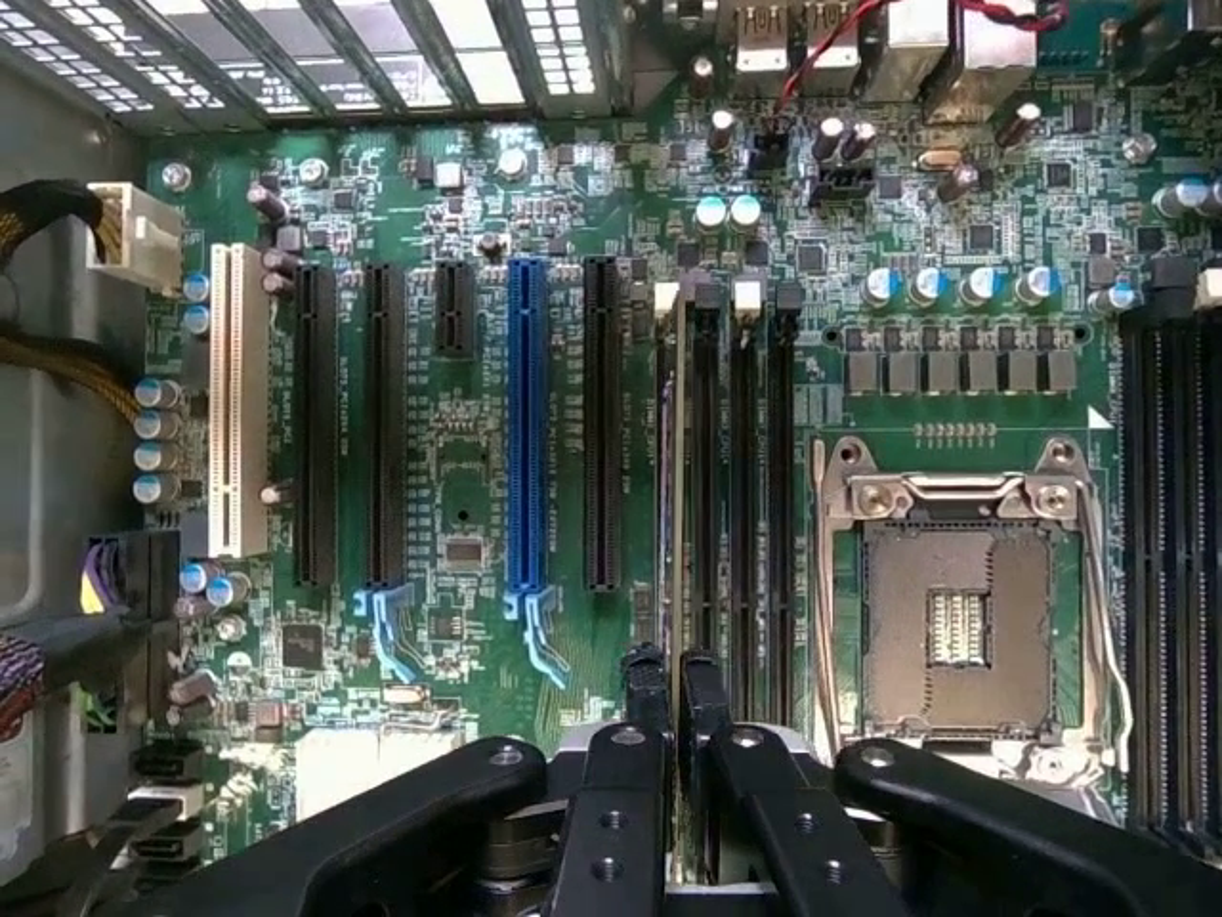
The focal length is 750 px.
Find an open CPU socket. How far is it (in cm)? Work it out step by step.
Location: (955, 619)
Endpoints: (818, 612), (1106, 612)
Span in the image = 1106 - 818 = 288 px
Physical span: about 7.5 cm
Depth = focal length * physical span / span in the image = 750 * 7.5 / 288 = 19.5 cm
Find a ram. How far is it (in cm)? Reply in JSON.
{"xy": [671, 478], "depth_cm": 19.8}
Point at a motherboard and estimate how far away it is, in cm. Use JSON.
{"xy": [459, 495], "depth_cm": 21.3}
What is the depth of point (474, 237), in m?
0.213
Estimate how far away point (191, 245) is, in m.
0.218
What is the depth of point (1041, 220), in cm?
20.2
